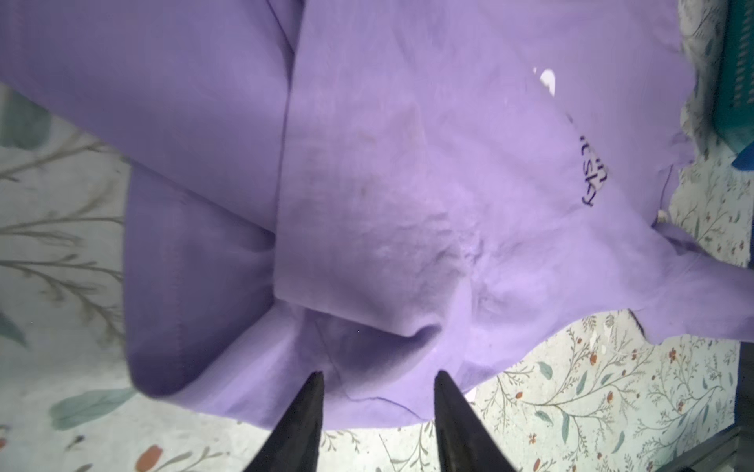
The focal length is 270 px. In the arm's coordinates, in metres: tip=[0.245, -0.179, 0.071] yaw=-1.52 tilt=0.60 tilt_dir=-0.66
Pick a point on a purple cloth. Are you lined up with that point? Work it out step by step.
Purple cloth: pixel (404, 199)
Where the gripper would land if it went straight down: (330, 331)
Gap right in the image ≈ 0.032 m
Gap up in the image ≈ 0.068 m
Image right, in the arm's axes = (cos(yaw), sin(yaw)) = (cos(-1.52), sin(-1.52)) = (0.051, -0.999)
Image up, in the arm's axes = (-sin(yaw), cos(yaw)) = (0.999, 0.051)
Move = gap right × image right + gap up × image up = 0.032 × (0.051, -0.999) + 0.068 × (0.999, 0.051) = (0.070, -0.029) m
Target = tip + move = (0.245, -0.179) + (0.070, -0.029) = (0.315, -0.208) m
Length of the move = √(0.070² + (-0.029)²) = 0.076 m
Lined up (within 0.02 m)? 0.076 ≥ 0.02, so no
